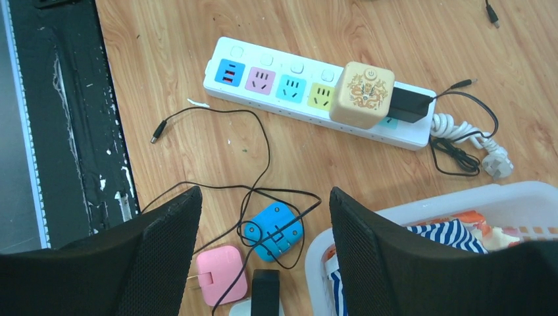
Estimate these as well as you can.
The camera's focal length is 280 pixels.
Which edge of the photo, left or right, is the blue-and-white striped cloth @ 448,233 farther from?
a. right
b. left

b

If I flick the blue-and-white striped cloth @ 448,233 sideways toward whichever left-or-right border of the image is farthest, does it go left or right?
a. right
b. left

b

